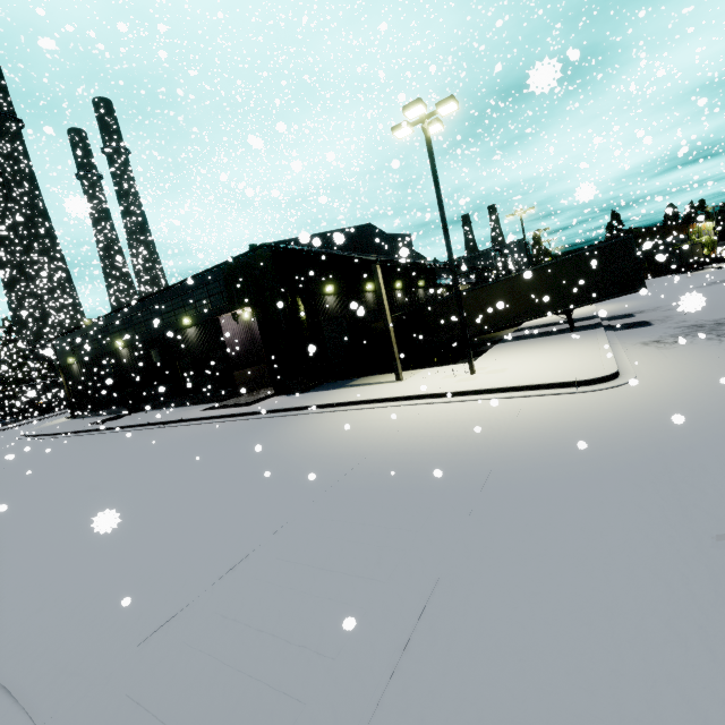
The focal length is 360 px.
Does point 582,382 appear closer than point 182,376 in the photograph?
Yes

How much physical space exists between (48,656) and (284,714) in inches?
135

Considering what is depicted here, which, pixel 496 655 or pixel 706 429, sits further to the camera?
pixel 706 429

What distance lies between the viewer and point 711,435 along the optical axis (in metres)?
6.11

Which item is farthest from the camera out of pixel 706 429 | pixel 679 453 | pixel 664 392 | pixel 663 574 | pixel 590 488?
pixel 664 392

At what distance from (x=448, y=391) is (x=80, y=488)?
39.8 feet

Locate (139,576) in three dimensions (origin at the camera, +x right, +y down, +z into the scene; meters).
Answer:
(-3.49, 3.34, 5.68)

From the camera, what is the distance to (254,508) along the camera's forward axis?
721cm

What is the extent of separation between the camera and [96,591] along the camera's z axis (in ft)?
18.1

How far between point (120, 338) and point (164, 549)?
27.3 meters

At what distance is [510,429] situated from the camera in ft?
27.4

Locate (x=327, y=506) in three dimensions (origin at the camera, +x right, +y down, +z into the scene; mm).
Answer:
(-628, 2626, 6590)

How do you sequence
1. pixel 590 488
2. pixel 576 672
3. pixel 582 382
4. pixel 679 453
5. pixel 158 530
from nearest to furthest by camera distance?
pixel 576 672, pixel 590 488, pixel 679 453, pixel 158 530, pixel 582 382

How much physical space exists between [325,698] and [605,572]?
302 cm

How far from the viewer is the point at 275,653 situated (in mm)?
3705

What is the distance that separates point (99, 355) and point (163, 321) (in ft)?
33.7

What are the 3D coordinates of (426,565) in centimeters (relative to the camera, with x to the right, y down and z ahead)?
(79, 251, 448)

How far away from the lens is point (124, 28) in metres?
3.13

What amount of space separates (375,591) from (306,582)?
992 millimetres

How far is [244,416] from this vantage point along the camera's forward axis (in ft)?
56.6

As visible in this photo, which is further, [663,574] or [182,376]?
[182,376]

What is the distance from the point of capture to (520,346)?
18.8 meters

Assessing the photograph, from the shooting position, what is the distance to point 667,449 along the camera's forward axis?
19.6 ft
